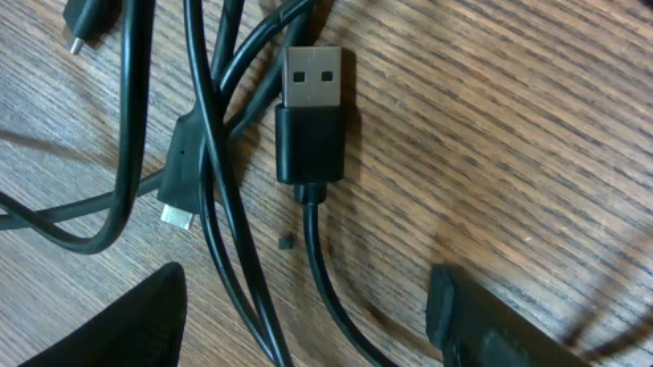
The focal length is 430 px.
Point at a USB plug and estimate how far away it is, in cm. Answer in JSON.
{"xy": [310, 114], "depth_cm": 9.0}
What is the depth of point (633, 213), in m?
0.082
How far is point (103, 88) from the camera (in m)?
0.119
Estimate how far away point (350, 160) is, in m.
0.099
